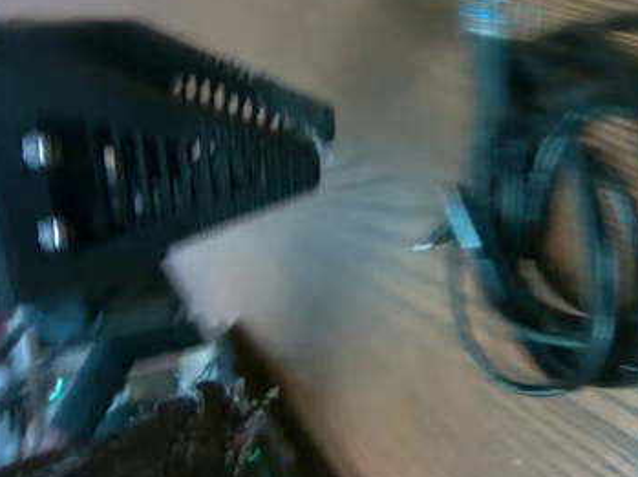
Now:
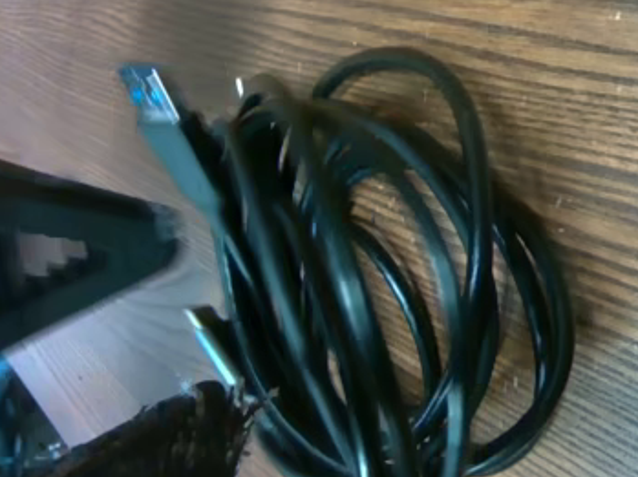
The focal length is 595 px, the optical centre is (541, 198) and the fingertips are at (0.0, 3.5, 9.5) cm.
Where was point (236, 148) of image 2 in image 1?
[541, 69]
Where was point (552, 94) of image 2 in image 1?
out of view
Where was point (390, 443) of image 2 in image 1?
out of view
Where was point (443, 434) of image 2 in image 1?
out of view
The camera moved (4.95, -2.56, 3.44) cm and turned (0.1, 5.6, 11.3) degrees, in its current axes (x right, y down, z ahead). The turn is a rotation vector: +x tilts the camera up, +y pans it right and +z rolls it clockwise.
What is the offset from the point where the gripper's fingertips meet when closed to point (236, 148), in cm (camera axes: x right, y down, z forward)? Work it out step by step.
Match in image 1: (541, 69)
Lens distortion: small
Corrected for the turn = (541, 69) rotated by (-0.1, -5.6, -11.3) degrees = (458, 77)
Disparity in x = 458 - 236 = 222 px
Pixels from centre = 458 - 541 = -83 px
Depth = (focal length * move right - pixels from centre * move ahead) / disparity = (595 * 4.95 - (-83) * 3.44) / 222 = (2945.25 - (-285.52)) / 222 = 3230.77 / 222 = 14.6 cm
Right of the camera = (x - centre x) * depth / focal length = (236 - 541) * 14.6 / 595 = -7.5 cm
Down from the camera = (y - centre y) * depth / focal length = (148 - 198) * 14.6 / 595 = -1.2 cm
From the fingertips = (right, down, depth) - fingertips = (-7.5, -1.2, 14.6) - (0.0, 3.5, 9.5) = (-7.5, -4.7, 5.1) cm
Would the fingertips close on that exact spot? no
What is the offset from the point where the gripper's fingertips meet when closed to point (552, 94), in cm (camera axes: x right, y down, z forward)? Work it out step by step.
Match in image 1: out of view, so can't triangulate
Estimated depth ≈ 13.0 cm
Right of the camera = (x - centre x) * depth / focal length = (552 - 541) * 13.0 / 595 = 0.2 cm
Down from the camera = (y - centre y) * depth / focal length = (94 - 198) * 13.0 / 595 = -2.3 cm
From the fingertips = (right, down, depth) - fingertips = (0.2, -2.3, 13.0) - (0.0, 3.5, 9.5) = (0.2, -5.8, 3.5) cm
Would the fingertips close on that exact spot? no
